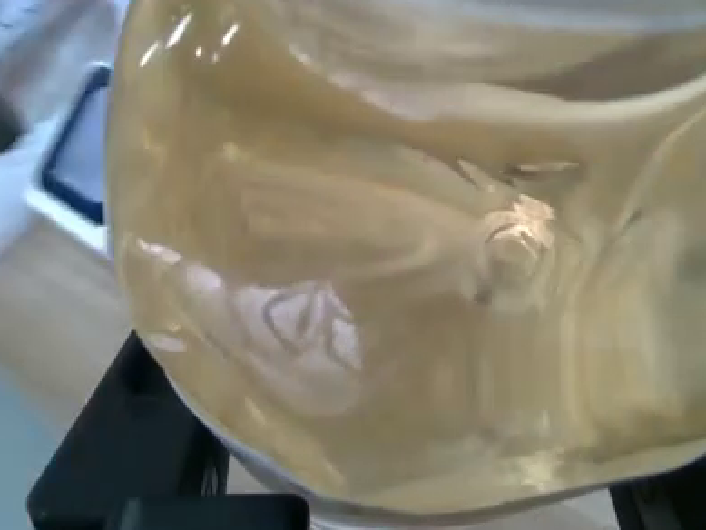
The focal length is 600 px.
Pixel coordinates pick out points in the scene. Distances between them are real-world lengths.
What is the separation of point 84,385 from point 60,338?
0.04 m

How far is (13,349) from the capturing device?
0.42 meters

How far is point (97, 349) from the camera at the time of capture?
0.39 m

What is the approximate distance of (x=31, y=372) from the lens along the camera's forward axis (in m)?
0.41

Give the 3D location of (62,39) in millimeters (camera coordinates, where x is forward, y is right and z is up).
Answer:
(519, -260, 202)

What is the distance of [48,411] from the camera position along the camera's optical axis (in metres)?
0.39

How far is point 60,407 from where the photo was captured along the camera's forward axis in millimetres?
386

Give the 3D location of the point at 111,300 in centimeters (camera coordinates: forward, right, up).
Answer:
(40.4, -16.4, -2.4)

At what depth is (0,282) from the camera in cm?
45.2

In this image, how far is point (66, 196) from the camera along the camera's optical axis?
0.37 meters

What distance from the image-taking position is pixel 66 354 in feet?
1.32

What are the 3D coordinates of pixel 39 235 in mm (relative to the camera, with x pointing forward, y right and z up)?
(453, -242, 23)

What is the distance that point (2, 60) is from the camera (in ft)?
1.64
